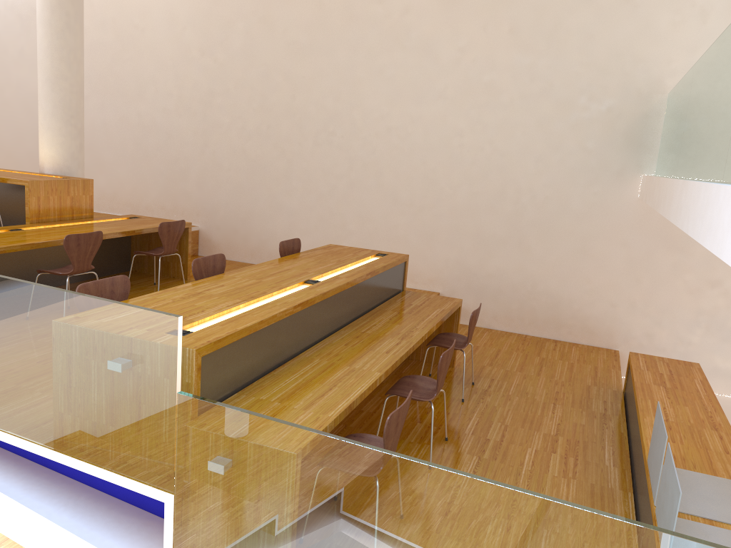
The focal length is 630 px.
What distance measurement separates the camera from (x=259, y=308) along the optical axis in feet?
11.1

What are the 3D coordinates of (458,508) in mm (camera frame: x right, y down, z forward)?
(311, 782, 2111)

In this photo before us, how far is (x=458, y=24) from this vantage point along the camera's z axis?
6.51 m

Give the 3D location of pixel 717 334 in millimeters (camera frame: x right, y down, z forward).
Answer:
(3403, 583, 6116)

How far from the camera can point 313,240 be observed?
7449mm

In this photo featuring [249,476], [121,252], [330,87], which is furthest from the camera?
[330,87]

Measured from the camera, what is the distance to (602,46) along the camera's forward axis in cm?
608

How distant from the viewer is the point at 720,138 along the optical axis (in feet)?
9.48

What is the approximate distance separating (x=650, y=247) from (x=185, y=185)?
5.41 meters

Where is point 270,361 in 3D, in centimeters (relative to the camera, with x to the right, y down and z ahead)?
(-50, 46, 335)

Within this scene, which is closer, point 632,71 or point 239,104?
point 632,71

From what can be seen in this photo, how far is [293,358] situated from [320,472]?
1.30 m

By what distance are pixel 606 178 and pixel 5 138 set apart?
26.0ft

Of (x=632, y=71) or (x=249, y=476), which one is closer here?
(x=249, y=476)

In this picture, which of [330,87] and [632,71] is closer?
[632,71]

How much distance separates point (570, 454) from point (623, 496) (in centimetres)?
50

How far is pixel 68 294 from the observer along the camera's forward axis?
2746mm

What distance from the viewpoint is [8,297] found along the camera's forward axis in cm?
291

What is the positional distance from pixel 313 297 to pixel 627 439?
7.83 feet

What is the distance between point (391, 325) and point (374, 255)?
1.14 meters

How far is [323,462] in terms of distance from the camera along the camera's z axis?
2313mm

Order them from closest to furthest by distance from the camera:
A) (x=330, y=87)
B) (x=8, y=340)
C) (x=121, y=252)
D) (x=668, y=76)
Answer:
(x=8, y=340)
(x=668, y=76)
(x=121, y=252)
(x=330, y=87)

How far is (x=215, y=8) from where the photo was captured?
742cm
